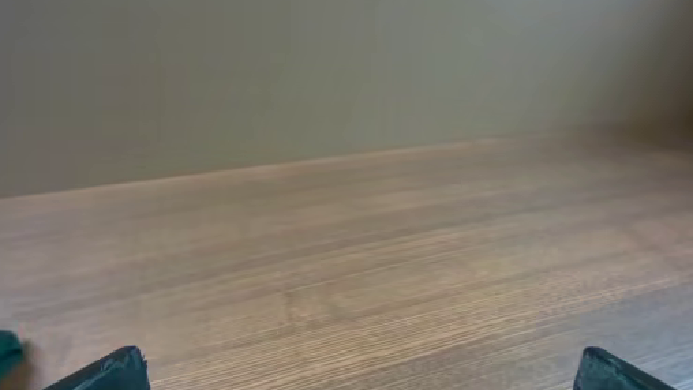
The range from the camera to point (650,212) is 19.8 inches.
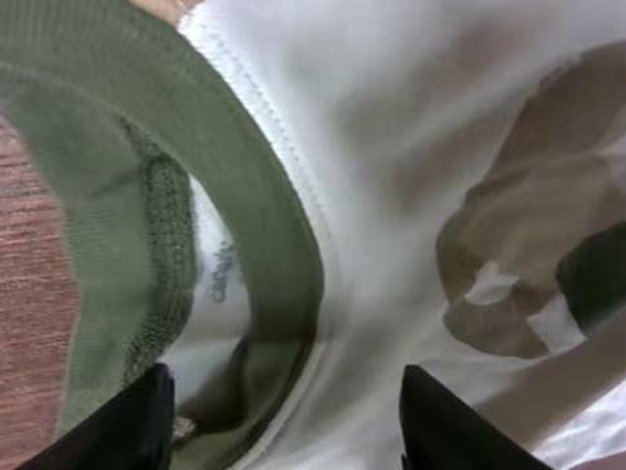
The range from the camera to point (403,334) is 4.6 inches.
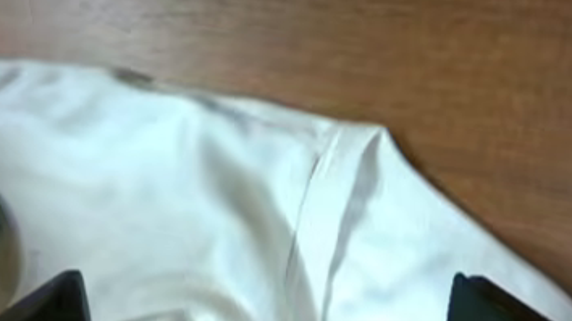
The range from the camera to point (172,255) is 8.1 inches.
